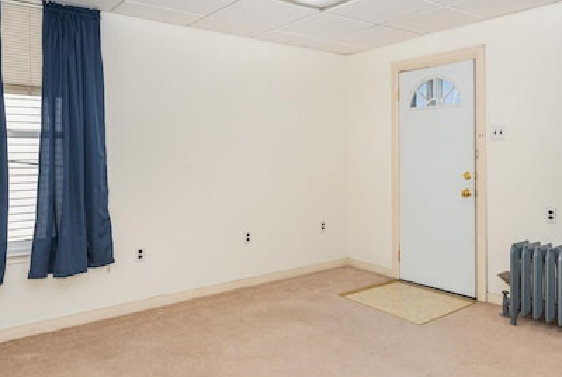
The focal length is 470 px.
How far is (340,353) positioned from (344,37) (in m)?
2.99

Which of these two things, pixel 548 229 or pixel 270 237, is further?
pixel 270 237

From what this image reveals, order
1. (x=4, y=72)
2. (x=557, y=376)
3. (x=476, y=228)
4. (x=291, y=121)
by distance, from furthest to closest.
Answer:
1. (x=291, y=121)
2. (x=476, y=228)
3. (x=4, y=72)
4. (x=557, y=376)

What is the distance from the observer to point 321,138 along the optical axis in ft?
17.8

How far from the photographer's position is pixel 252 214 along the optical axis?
4898 millimetres

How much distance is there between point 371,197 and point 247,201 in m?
1.47

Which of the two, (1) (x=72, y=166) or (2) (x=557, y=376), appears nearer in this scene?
(2) (x=557, y=376)

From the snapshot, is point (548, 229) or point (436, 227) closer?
point (548, 229)

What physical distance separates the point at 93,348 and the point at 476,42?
13.3ft

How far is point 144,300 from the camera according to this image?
4.23 meters

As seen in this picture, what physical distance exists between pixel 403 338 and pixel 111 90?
10.0 feet

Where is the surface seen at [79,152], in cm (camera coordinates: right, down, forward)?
(-156, -29, 368)

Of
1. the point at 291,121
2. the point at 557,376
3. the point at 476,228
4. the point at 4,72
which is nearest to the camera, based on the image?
the point at 557,376

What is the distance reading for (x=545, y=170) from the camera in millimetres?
3822

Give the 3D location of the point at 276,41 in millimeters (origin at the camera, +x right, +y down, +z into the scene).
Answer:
(-50, -1555, 4853)

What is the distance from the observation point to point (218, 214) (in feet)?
15.3

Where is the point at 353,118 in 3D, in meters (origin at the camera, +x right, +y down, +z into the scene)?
(0.87, -0.84, 5.54)

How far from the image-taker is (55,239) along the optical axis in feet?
12.1

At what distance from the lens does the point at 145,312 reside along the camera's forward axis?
4157 mm

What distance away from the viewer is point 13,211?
11.9 ft

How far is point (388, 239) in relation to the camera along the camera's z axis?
204 inches

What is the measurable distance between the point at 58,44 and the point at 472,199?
3.78 meters

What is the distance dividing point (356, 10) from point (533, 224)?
7.68 ft
